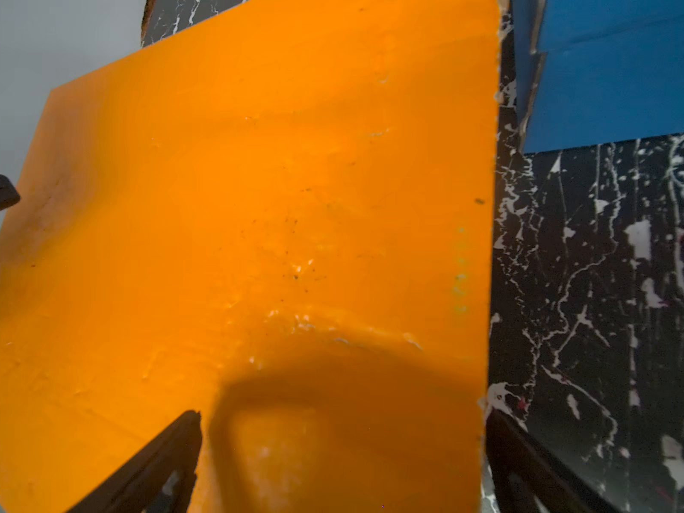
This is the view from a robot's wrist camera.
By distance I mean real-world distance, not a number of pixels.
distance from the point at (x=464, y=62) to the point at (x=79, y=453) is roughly 21.2 centimeters
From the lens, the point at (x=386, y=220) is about 9.3 centimeters away.
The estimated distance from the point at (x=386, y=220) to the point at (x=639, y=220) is 16.4 centimeters.
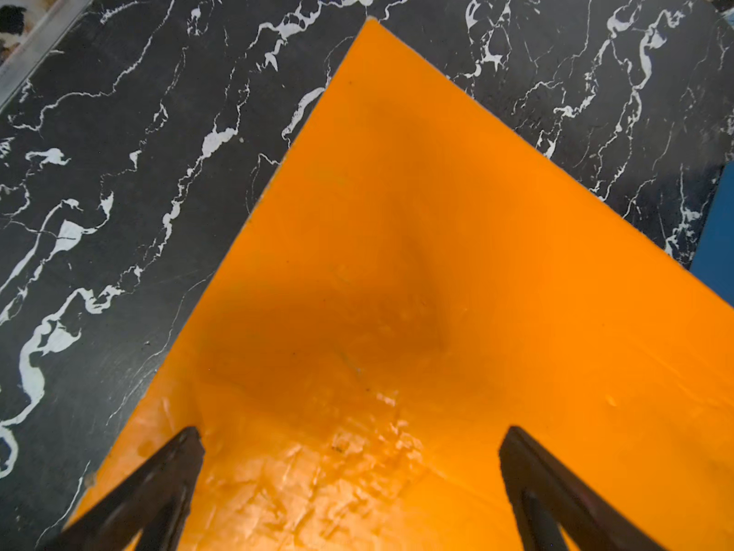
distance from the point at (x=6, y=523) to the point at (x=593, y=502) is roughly 30.7 centimeters
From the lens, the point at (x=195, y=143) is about 20.7 centimeters away.
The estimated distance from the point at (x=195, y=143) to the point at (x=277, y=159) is 5.6 centimeters.
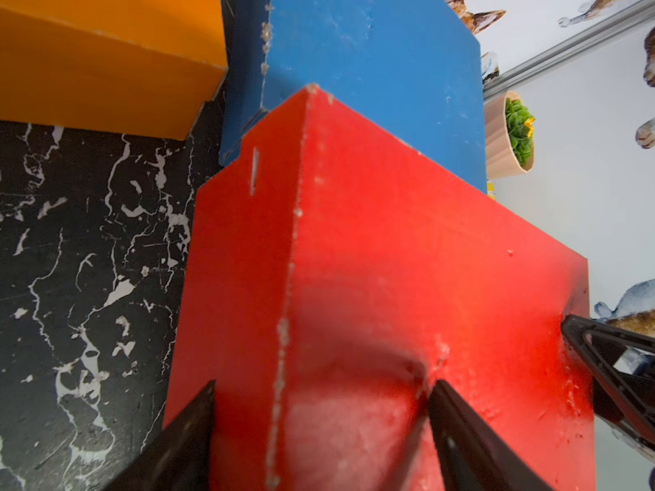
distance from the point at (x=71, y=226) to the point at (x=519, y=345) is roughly 30.8 centimeters
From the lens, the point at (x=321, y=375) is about 6.6 centimeters away.
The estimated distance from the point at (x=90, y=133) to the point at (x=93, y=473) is 24.2 centimeters.
